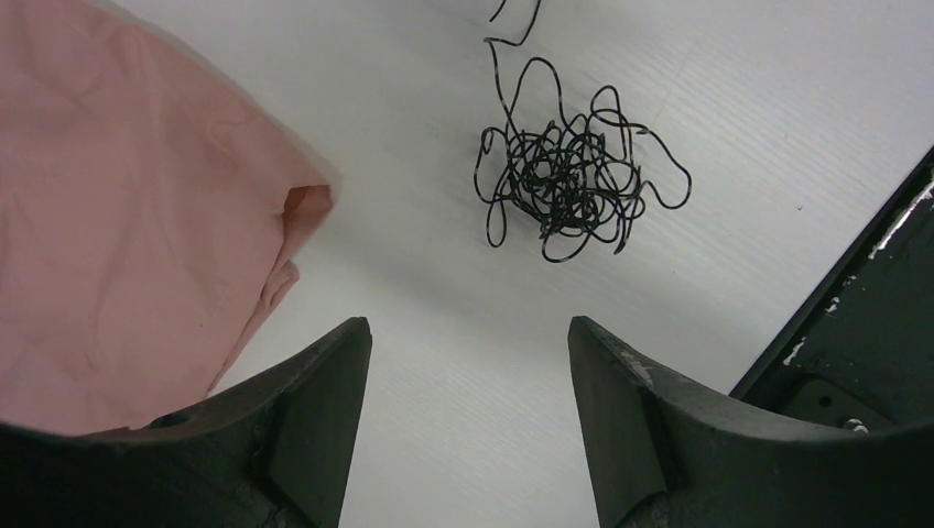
| the black base rail at <870, 319> forward offset from the jaw tips along the tool axis | 2 in |
| end effector tip to the pink cloth at <121, 209> distance | 9 in |
| the black base rail at <870, 319> lateral displacement relative to the gripper | right: 8 in |
